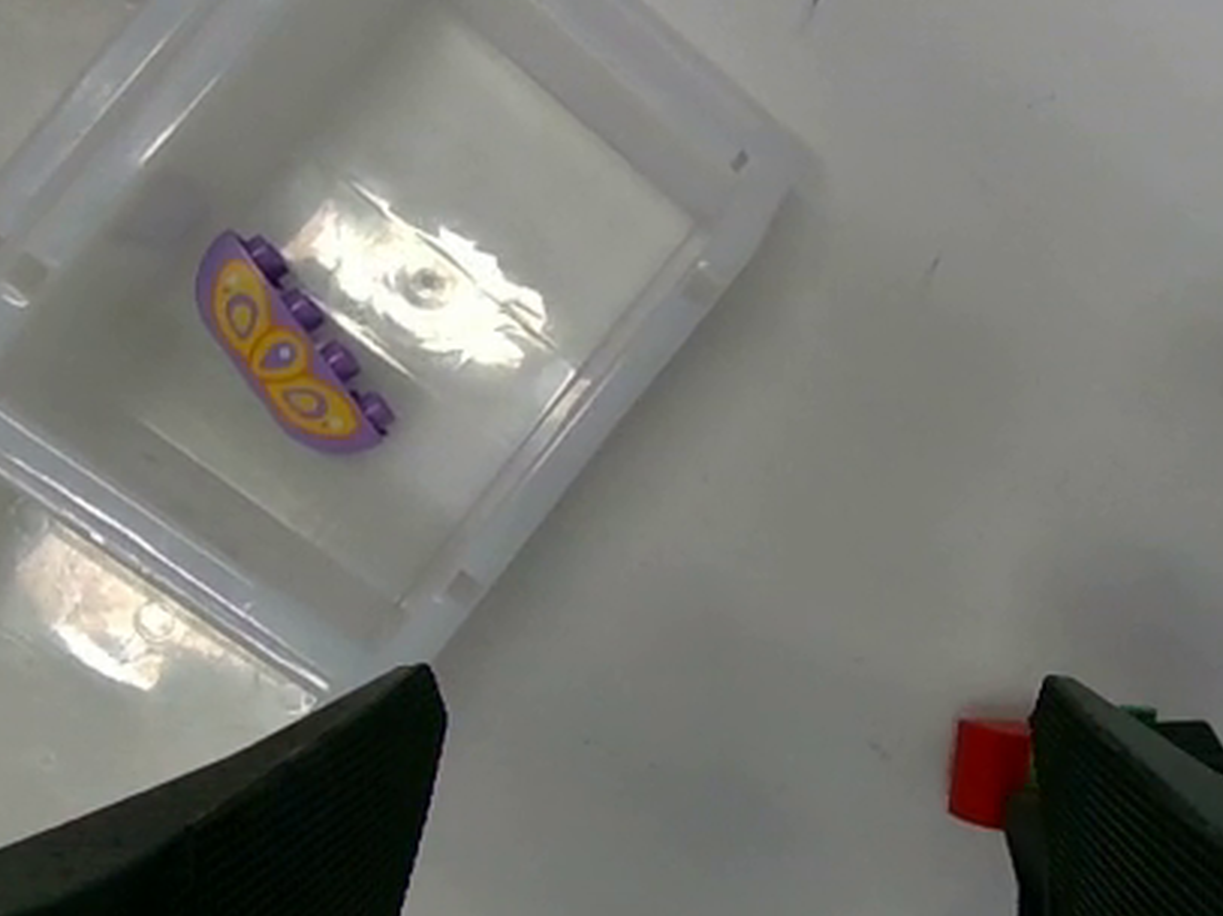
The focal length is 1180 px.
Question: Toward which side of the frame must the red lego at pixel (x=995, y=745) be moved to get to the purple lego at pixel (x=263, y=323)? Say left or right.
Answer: Left.

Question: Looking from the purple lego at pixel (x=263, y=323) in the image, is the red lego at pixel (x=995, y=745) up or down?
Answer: Down.

